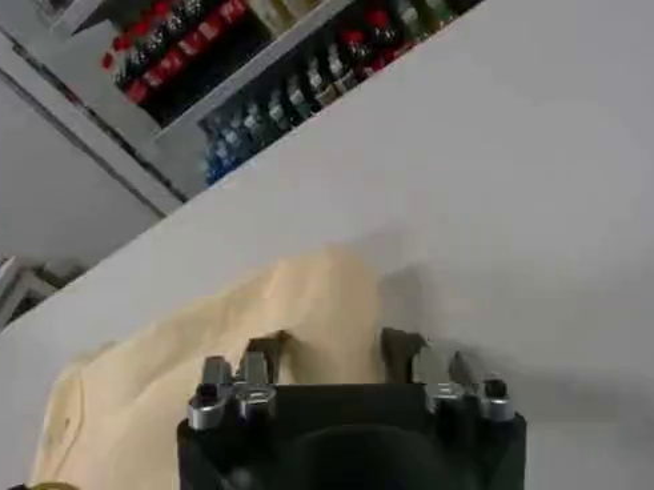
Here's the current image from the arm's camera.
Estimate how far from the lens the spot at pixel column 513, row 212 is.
approximately 23.7 centimetres
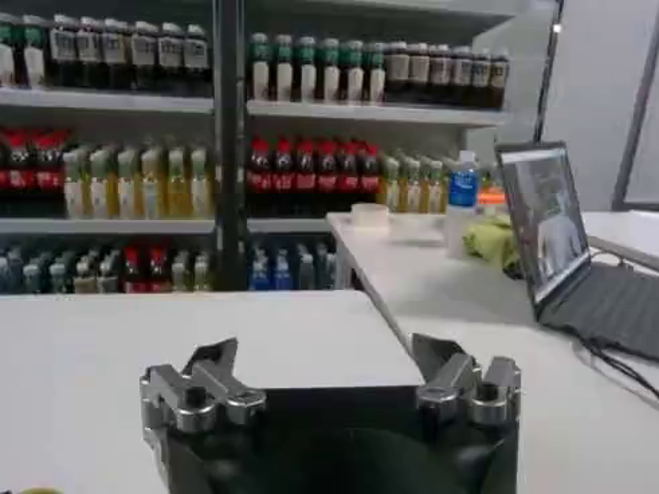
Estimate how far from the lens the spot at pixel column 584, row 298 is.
approximately 69.6 centimetres
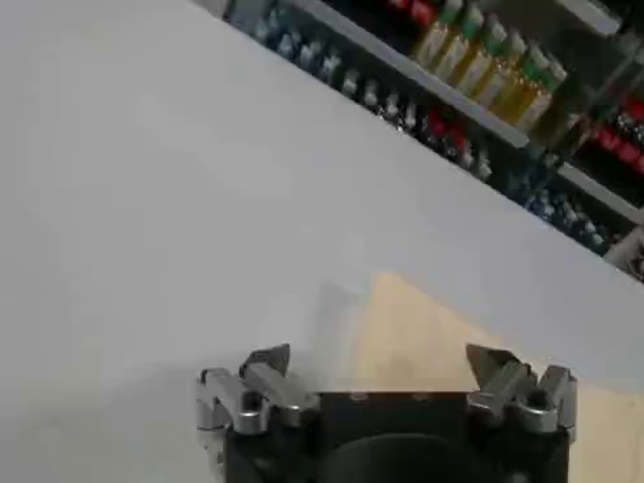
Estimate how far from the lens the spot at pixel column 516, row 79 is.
approximately 120.4 centimetres
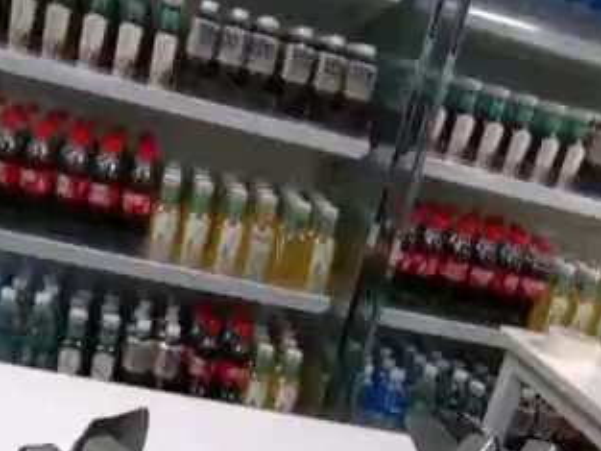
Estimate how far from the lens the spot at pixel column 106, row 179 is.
approximately 132.5 centimetres
